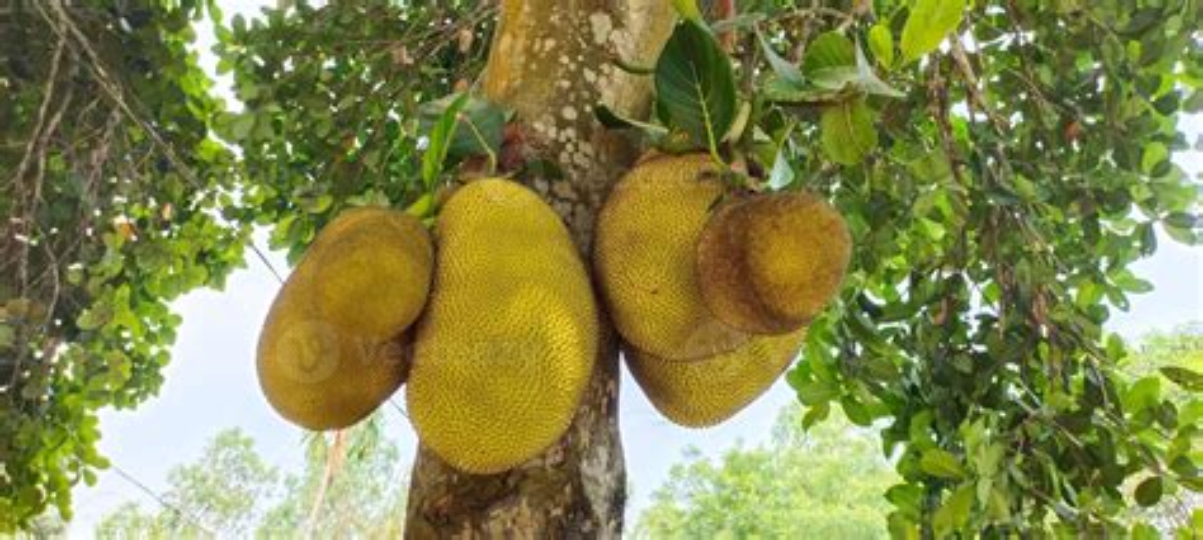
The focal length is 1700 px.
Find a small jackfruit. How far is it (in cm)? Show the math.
Pixel: (501, 330)
Opposite edges: (488, 472), (516, 183)
Span in the image = sqrt((516 - 488)^2 + (472 - 183)^2) = 290 px
Physical span: about 33.8 cm
Depth = focal length * physical span / span in the image = 1700 * 33.8 / 290 = 198.1 cm
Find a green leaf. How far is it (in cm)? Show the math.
Pixel: (696, 84)
Opposite edges: (681, 24), (711, 148)
Span in the image = sqrt((711 - 681)^2 + (148 - 24)^2) = 128 px
Physical span: about 15.3 cm
Depth = focal length * physical span / span in the image = 1700 * 15.3 / 128 = 203.2 cm
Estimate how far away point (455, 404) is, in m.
1.934
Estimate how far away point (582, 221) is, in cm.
218.9
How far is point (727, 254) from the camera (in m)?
1.982
